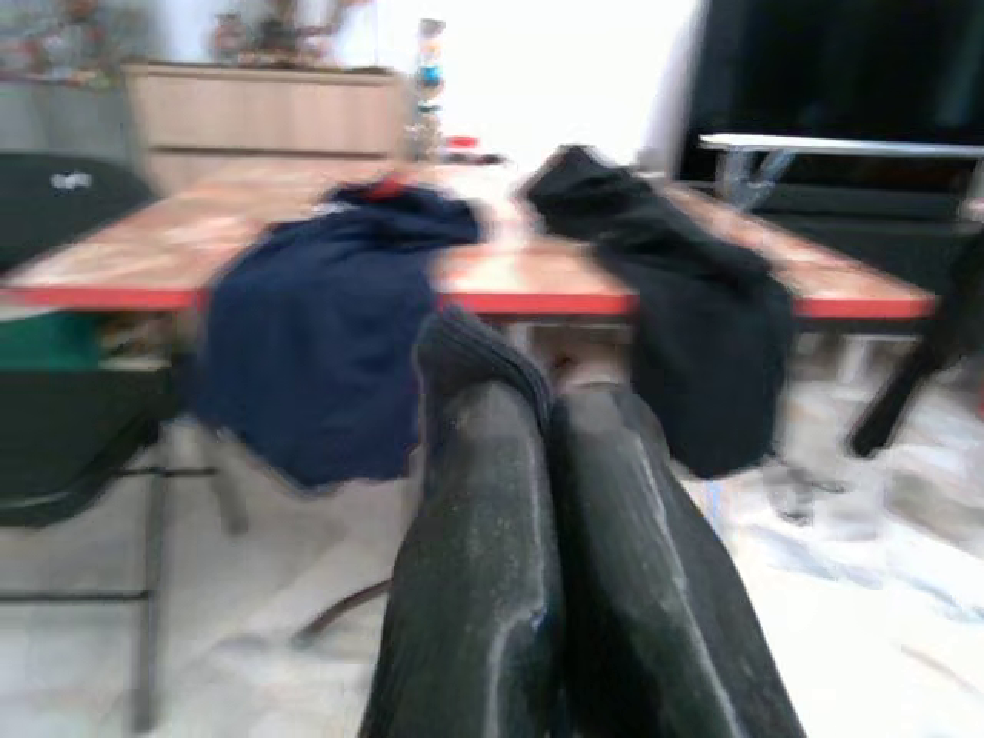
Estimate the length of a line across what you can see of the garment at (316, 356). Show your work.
Physical size ≈ 31.1 cm
Opposite edges: (282, 472), (368, 187)
Size in pixels = √((368 − 282)² + (472 − 187)²) = 298 px
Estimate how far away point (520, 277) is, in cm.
62.4
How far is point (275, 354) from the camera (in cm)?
52.8
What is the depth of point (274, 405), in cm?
54.2
